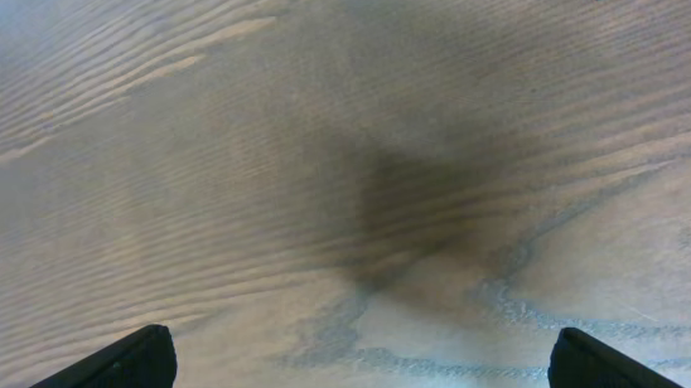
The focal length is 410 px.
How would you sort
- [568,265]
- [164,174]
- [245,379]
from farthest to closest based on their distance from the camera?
[164,174] > [245,379] > [568,265]

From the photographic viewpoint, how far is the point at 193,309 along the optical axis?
0.264 meters

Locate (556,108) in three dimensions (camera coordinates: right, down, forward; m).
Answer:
(0.110, -0.044, 0.210)

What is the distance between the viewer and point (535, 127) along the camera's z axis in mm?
212

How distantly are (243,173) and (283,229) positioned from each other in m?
0.049

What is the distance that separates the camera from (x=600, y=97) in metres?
0.204

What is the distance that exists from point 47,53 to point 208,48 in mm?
175

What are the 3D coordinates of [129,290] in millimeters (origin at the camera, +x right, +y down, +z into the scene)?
(-149, 67, 284)

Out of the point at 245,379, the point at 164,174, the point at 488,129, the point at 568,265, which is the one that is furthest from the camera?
the point at 164,174

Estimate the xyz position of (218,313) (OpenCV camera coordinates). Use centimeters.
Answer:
(-7.9, 7.5, 25.7)

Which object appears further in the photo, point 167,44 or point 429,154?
point 167,44

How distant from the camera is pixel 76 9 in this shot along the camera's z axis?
364 millimetres

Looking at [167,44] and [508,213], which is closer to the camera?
[508,213]

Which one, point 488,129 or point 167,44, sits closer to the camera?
point 488,129

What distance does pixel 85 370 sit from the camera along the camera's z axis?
0.070m

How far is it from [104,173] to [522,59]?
0.984 feet

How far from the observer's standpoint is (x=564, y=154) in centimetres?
20.5

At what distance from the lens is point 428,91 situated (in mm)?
237

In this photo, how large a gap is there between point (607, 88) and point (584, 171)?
45 mm

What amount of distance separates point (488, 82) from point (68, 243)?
1.042 ft

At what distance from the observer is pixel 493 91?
8.80 inches

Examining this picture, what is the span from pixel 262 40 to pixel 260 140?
0.072 meters

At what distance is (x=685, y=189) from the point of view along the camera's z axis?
184mm
